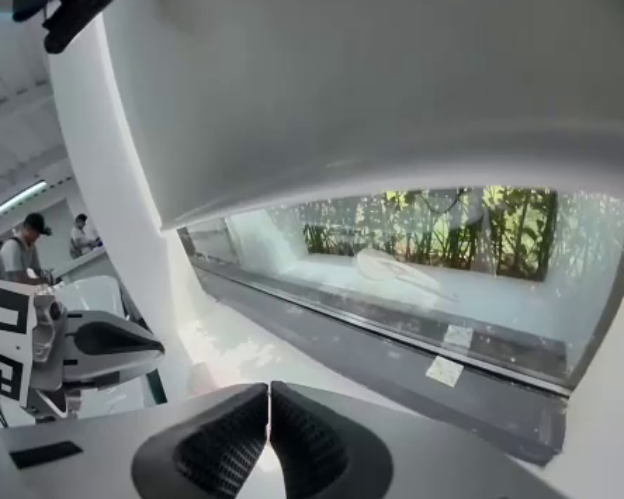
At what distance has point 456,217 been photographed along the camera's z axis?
37.6 cm

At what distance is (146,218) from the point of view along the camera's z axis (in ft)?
1.767

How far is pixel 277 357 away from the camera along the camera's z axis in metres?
0.420

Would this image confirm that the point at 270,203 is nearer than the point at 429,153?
No

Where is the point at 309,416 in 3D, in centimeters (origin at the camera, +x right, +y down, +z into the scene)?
(0.2, 6.0, 6.4)

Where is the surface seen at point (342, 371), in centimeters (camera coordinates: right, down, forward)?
(6.1, 21.3, 34.5)

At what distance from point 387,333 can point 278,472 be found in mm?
278

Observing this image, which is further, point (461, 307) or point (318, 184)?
point (461, 307)

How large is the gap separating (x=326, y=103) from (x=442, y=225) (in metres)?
0.384

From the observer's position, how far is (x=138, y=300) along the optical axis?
54.0 centimetres

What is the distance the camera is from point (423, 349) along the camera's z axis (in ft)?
1.012

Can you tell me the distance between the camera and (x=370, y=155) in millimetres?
106

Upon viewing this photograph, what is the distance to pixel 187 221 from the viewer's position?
333mm

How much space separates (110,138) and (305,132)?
2.323ft

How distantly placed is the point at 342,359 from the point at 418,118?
34.8cm

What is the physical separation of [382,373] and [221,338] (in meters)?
0.445

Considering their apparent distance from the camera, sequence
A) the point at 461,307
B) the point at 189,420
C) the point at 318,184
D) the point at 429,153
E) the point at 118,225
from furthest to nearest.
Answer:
the point at 118,225 → the point at 461,307 → the point at 318,184 → the point at 429,153 → the point at 189,420

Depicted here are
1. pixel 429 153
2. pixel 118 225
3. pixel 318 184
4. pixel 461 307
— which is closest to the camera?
pixel 429 153

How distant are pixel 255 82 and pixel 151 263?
66.1 cm

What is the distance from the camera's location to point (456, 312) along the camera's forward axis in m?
0.366

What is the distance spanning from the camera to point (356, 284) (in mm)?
538

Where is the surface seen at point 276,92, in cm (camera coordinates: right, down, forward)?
(-1.9, -10.2, 12.3)
